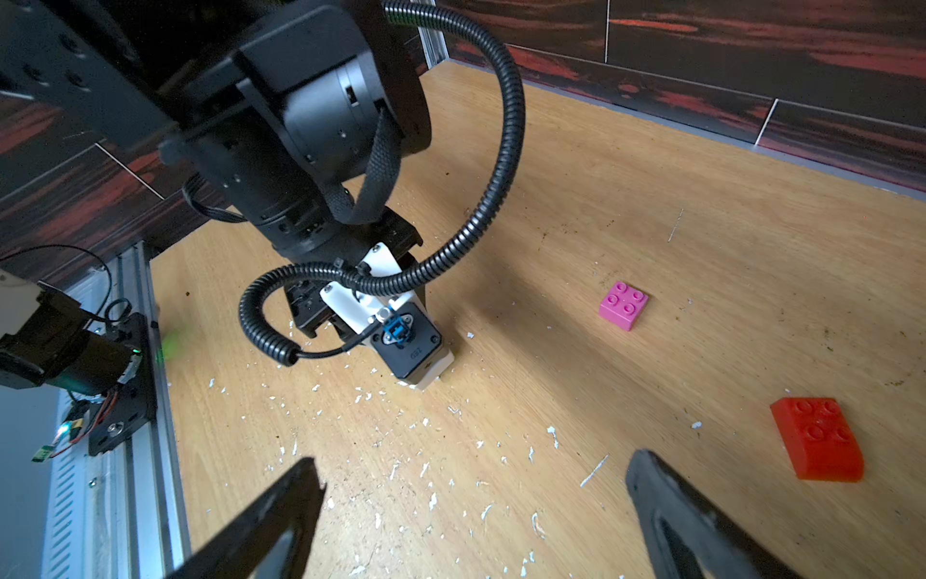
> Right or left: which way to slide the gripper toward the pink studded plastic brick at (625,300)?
right
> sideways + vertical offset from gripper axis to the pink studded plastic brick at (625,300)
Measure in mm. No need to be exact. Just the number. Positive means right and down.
[146, 59]
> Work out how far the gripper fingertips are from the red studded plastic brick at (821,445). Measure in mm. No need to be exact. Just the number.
269
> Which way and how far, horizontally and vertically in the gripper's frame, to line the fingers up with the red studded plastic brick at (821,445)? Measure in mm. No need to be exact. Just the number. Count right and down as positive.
[235, 97]
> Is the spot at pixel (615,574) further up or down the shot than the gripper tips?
down
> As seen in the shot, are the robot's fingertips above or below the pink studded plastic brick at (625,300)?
below
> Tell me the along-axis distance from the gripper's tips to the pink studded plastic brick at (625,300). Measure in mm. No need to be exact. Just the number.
205
